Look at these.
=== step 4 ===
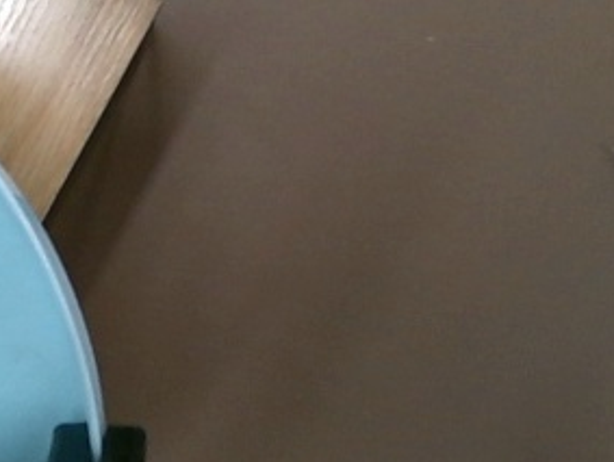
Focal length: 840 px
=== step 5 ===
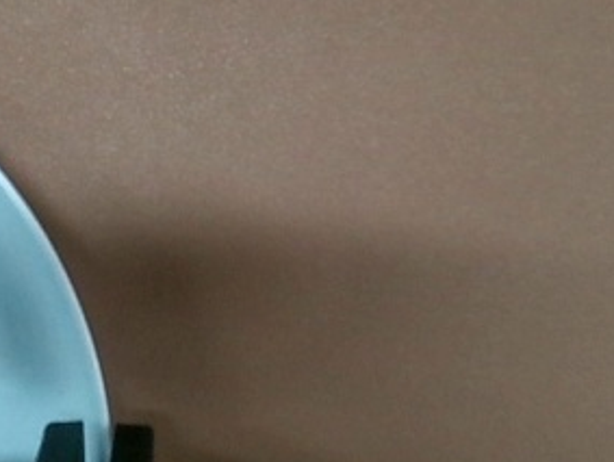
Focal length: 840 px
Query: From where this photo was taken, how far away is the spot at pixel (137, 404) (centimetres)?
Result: Somewhere near 17.4 centimetres.
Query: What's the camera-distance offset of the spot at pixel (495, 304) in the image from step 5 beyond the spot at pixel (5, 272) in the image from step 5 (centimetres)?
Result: The spot at pixel (495, 304) in the image from step 5 sits 2.5 centimetres further back.
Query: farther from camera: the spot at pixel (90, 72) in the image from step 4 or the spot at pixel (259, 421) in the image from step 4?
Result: The spot at pixel (259, 421) in the image from step 4 sits farther back.
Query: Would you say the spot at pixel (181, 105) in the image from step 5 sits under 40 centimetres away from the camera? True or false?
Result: true
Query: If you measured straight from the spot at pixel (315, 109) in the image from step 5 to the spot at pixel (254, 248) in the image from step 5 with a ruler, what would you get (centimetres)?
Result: It comes to 3.1 centimetres.
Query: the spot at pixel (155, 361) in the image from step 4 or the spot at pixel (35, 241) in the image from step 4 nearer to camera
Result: The closer one is the spot at pixel (35, 241) in the image from step 4.
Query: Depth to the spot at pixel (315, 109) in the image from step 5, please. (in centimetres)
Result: Approximately 17.6 centimetres.
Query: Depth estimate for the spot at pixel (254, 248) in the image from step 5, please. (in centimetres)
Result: It's about 17.6 centimetres away.
